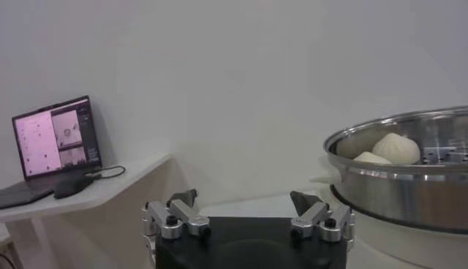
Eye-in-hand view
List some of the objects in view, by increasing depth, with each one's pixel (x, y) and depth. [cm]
- metal steamer pot: [431, 194]; 24.2 cm
- white steamed bun: [366, 156]; 36.8 cm
- white steamed bun: [398, 149]; 41.6 cm
- black computer mouse: [67, 187]; 57.4 cm
- black laptop: [55, 143]; 86.4 cm

